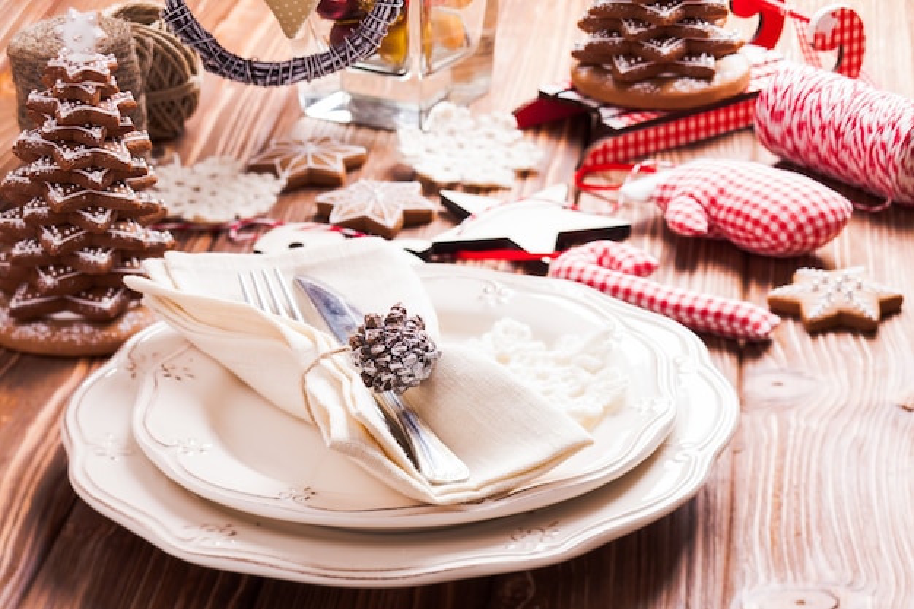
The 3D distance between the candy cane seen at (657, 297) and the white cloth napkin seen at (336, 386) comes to 23.5 centimetres.
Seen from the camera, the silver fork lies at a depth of 83.5 centimetres.
